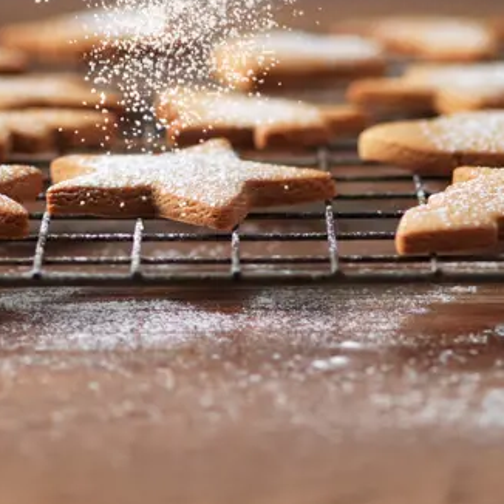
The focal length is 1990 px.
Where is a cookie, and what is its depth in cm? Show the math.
Pixel: (180, 186)
Endpoints: (50, 189), (331, 186)
Apparent span = √((331 - 50)² + (189 - 186)²) = 281 px
Physical span ≈ 7.2 cm
Depth = focal length · physical span / apparent span = 1990 · 7.2 / 281 = 51.0 cm
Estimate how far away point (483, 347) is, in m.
0.47
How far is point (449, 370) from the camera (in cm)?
45.3
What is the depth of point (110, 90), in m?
0.62
